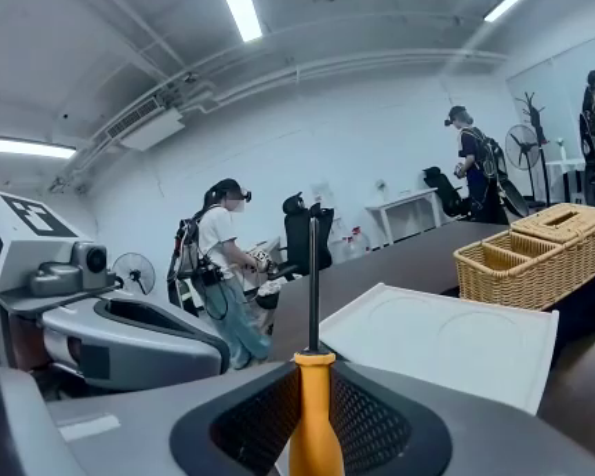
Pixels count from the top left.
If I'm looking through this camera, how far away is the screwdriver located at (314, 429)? 0.3 feet.
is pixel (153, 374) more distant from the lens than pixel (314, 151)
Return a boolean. False
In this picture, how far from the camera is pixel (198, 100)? 8.3 feet.
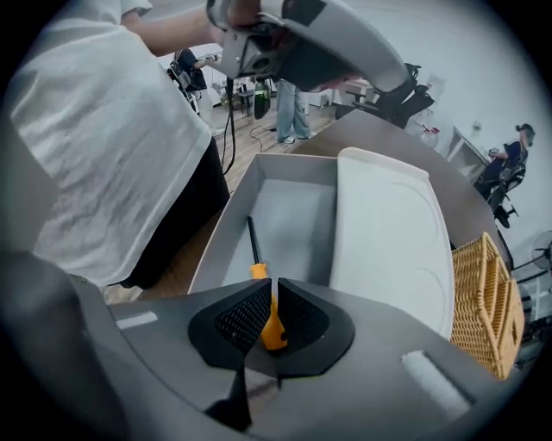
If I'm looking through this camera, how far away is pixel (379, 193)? 0.4 feet.
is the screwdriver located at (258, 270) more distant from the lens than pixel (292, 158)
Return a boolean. False
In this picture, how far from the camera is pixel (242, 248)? 0.6 feet.
